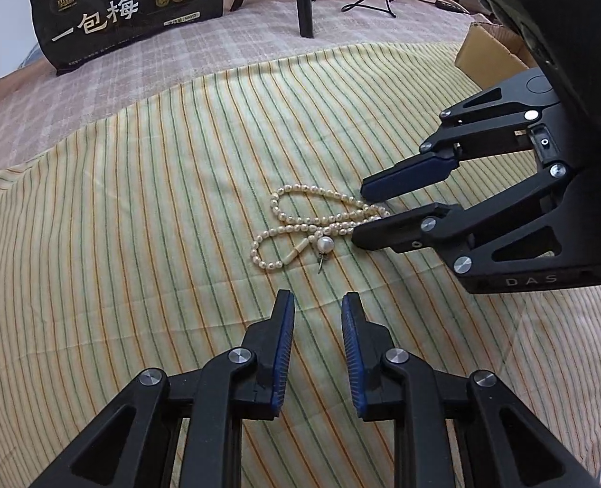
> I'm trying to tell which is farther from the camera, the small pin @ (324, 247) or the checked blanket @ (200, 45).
the checked blanket
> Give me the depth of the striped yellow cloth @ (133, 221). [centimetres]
roughly 14.7 centimetres
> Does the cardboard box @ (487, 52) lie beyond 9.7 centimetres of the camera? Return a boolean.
true
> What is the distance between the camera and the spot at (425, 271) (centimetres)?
roughly 15.0 centimetres
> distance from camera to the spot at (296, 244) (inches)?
roughly 6.0 inches
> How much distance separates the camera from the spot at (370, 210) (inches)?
roughly 6.4 inches
